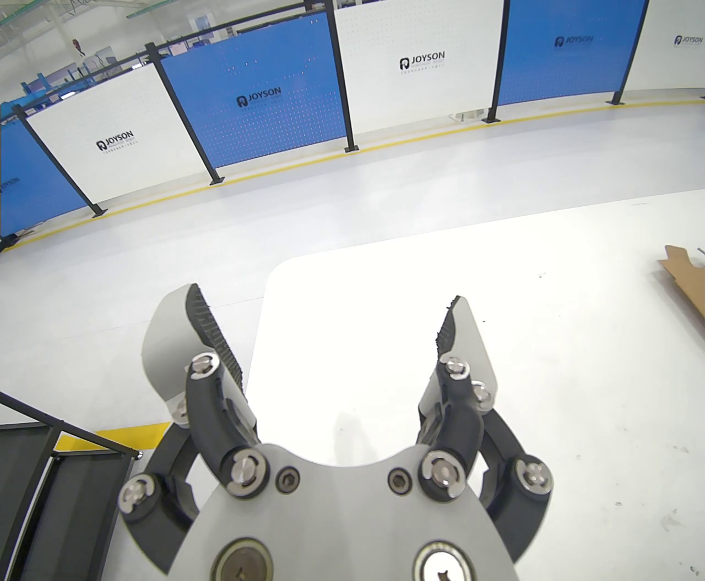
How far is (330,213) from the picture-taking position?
1988 millimetres

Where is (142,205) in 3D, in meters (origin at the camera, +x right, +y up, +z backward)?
(-2.141, 0.985, -2.716)

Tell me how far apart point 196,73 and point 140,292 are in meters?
1.924

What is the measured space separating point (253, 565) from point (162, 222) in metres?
2.976

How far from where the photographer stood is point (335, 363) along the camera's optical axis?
1.017 feet

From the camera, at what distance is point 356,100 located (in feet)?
7.868

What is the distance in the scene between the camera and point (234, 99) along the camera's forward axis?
2.296 m

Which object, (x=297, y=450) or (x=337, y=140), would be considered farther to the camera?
(x=337, y=140)

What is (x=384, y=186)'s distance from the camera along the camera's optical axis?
2.133m

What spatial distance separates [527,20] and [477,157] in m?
1.323

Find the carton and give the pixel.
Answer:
[685, 275]

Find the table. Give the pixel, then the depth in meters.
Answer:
(551,385), 0.249 meters

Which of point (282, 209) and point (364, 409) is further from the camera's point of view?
point (282, 209)

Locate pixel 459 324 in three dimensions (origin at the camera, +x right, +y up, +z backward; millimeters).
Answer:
(47, -11, -105)

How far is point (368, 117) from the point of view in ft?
8.263

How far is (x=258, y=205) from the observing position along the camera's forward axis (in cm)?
227.7

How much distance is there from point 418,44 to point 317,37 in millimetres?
870

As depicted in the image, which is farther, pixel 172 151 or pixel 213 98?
pixel 172 151

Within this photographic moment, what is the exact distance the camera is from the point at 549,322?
0.966 ft
